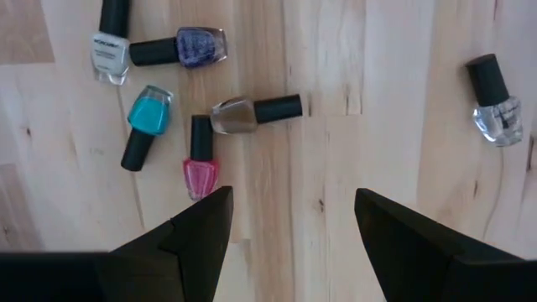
### Side offset from my fingertips to the red nail polish bottle at pixel (200, 166)?
60 mm to the left

### How far forward along the gripper's pointing direction does the red nail polish bottle at pixel (200, 166) sit relative to the gripper's fingertips?
86 mm

